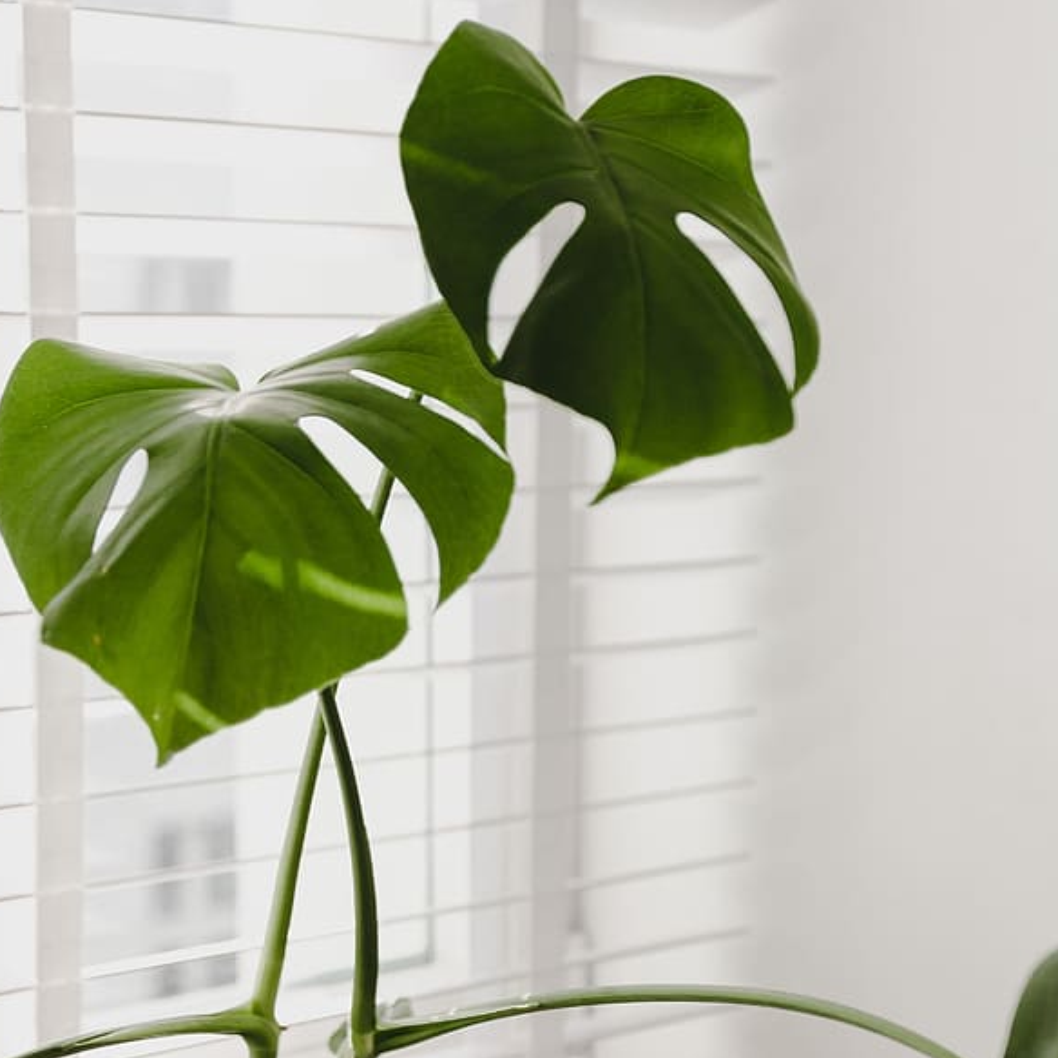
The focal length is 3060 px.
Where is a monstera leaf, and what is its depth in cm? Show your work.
Pixel: (240, 513)
Edges: (17, 564), (502, 455)
Apparent size = √((502 − 17)² + (564 − 455)²) = 497 px
Physical size ≈ 17.8 cm
Depth = focal length × physical size ÷ apparent size = 3060 × 17.8 ÷ 497 = 109.6 cm
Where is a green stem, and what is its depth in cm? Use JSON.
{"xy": [689, 997], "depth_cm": 129.6}
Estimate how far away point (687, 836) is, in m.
1.79
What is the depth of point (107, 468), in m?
1.15
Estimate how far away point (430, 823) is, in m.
1.76
